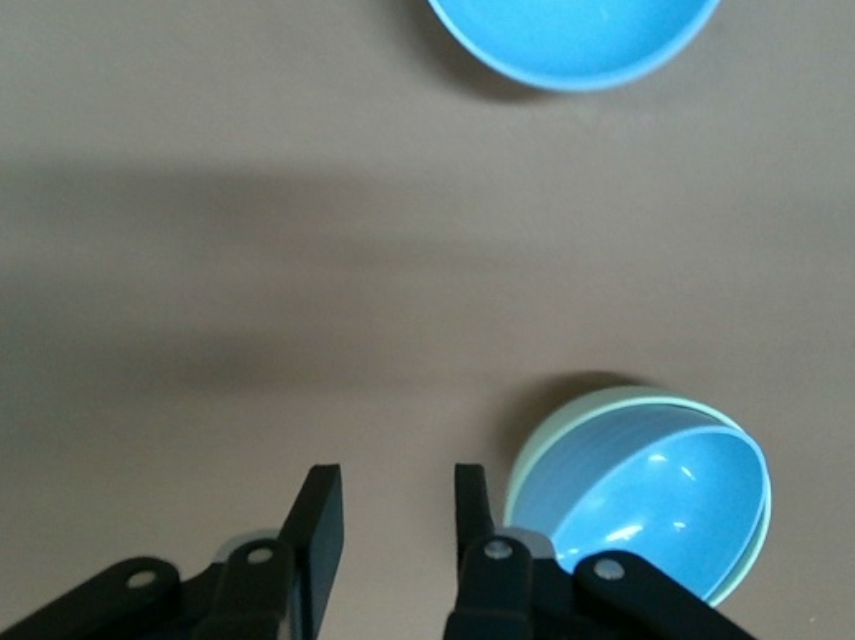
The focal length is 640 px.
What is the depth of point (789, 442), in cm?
37.0
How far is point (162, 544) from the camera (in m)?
0.35
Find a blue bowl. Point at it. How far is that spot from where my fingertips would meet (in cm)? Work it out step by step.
Where the fingertips would meet: at (398, 500), depth ≈ 16.4 cm
Blue bowl: at (657, 501), depth ≈ 34.6 cm
Forward = object depth − fingertip depth = 34.6 − 16.4 = 18.2 cm
Right of the fingertips ≈ 12.9 cm
Down from the fingertips ≈ 7.0 cm
Straight-line distance = √(forward² + right² + down²) = √(18.2² + 12.9² + 7.0²) = 23.4 cm
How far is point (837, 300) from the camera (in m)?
0.35
